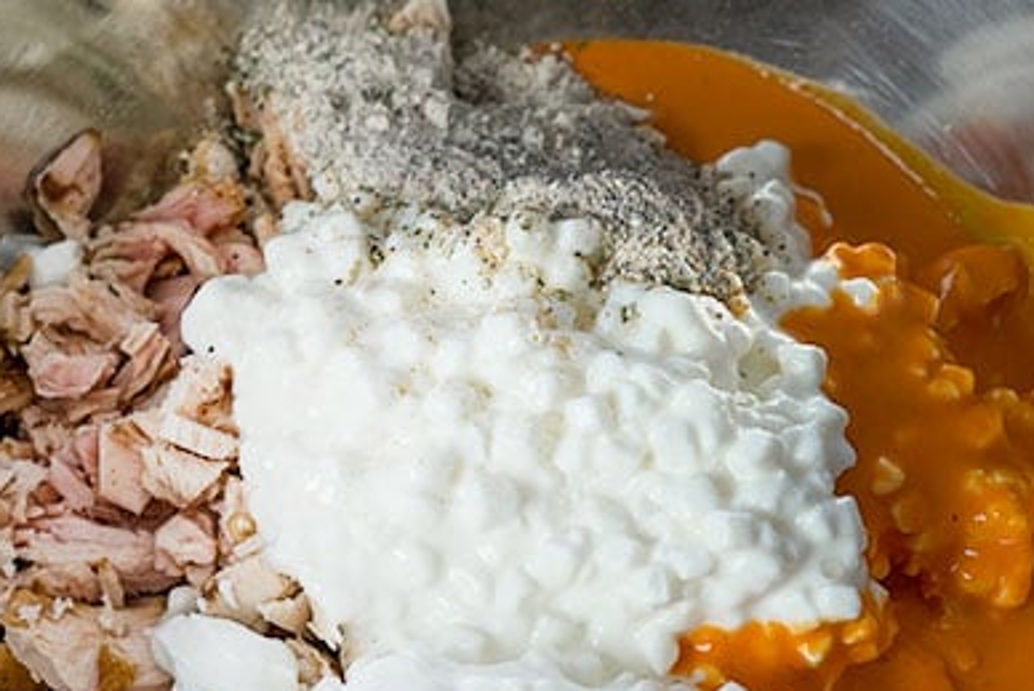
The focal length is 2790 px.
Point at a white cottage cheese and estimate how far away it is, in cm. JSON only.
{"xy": [526, 446], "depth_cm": 38.9}
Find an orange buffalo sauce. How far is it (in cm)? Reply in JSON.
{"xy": [955, 537], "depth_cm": 41.4}
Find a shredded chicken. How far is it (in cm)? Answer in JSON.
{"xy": [86, 540], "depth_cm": 41.3}
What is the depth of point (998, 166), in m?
0.485
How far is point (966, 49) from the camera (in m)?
0.489
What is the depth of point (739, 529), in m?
0.385
